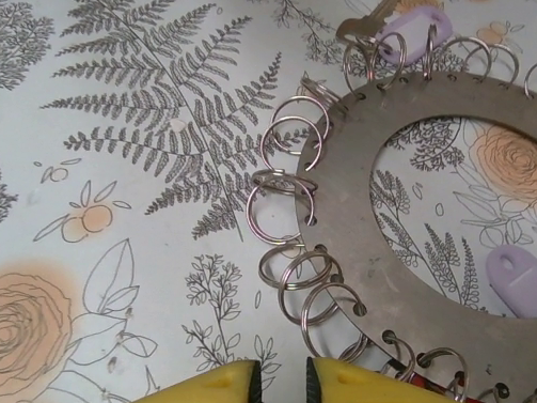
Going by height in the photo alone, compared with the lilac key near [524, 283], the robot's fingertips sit lower.
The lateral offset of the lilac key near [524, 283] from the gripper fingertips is 8 cm to the right.
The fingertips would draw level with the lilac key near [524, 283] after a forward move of 5 cm.
